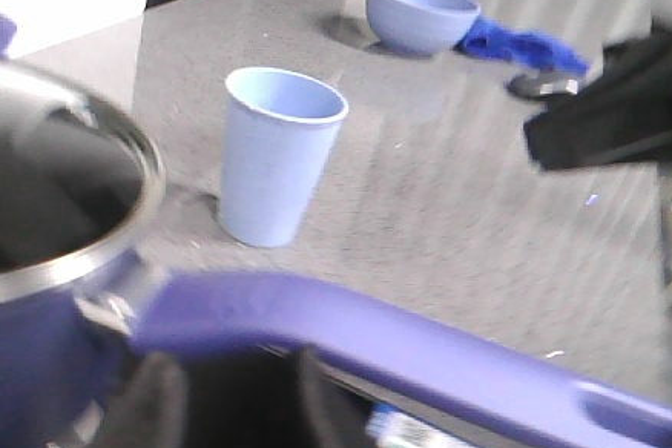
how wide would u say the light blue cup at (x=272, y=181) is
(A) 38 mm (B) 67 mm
B
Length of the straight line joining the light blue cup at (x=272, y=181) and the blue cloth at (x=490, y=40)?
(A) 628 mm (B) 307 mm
A
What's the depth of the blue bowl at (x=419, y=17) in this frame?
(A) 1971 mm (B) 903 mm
B
